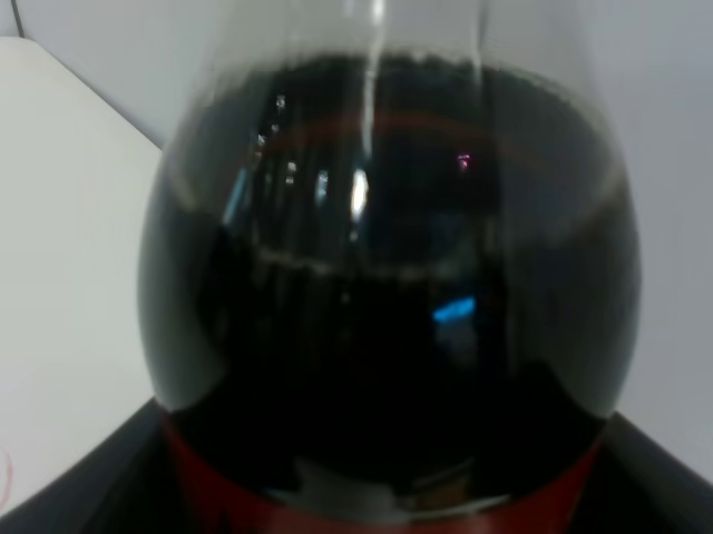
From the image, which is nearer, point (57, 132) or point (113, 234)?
point (113, 234)

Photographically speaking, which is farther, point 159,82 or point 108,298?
point 159,82

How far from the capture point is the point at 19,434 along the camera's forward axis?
0.251 m

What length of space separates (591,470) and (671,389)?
140 mm

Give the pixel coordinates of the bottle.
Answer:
(390,300)

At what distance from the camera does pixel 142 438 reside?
101mm

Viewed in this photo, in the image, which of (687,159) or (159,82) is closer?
(687,159)

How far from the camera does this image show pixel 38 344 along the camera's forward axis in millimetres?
283

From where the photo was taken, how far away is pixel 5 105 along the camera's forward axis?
0.414m

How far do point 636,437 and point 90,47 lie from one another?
16.06 inches

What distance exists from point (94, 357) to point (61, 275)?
5.4cm

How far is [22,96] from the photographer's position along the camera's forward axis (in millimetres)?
424

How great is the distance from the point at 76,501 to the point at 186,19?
291mm

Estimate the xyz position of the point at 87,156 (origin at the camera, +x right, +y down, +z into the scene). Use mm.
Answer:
(-152, -63, 384)

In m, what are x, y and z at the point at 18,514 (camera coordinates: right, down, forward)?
(-0.039, 0.028, 0.078)

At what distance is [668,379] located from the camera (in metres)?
0.231

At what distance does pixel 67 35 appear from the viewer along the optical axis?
0.432m

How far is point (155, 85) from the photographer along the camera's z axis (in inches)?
14.81
